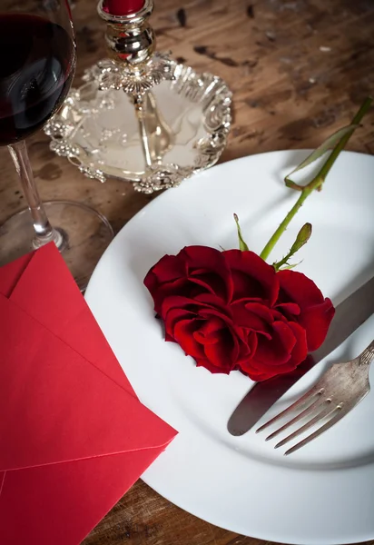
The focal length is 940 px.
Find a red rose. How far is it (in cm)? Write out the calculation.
Pixel: (239, 310)
Edge pixels: (144, 281), (324, 337)
Span in the image = sqrt((324 - 144)^2 + (337 - 281)^2) = 189 px
Real span ≈ 10.7 cm
Distance from the camera = focal length * real span / span in the image = 940 * 10.7 / 189 = 53.2 cm
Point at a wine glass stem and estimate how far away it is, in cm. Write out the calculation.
Pixel: (34, 198)
Edge pixels: (15, 143), (59, 248)
Span in the image = sqrt((59 - 15)^2 + (248 - 143)^2) = 114 px
Real span ≈ 7.6 cm
Distance from the camera = focal length * real span / span in the image = 940 * 7.6 / 114 = 62.7 cm
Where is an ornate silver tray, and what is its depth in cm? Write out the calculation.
Pixel: (164, 121)
Edge pixels: (46, 133), (230, 121)
Span in the image = sqrt((230 - 46)^2 + (133 - 121)^2) = 184 px
Real span ≈ 13.9 cm
Distance from the camera = focal length * real span / span in the image = 940 * 13.9 / 184 = 71.0 cm
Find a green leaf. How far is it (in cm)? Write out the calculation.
Pixel: (319, 153)
Edge pixels: (286, 184), (357, 123)
Span in the image = sqrt((357 - 286)^2 + (184 - 123)^2) = 94 px
Real span ≈ 6.3 cm
Distance from the camera = focal length * real span / span in the image = 940 * 6.3 / 94 = 63.0 cm
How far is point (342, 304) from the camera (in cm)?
59.7
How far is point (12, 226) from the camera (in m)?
0.668
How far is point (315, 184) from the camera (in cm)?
63.3
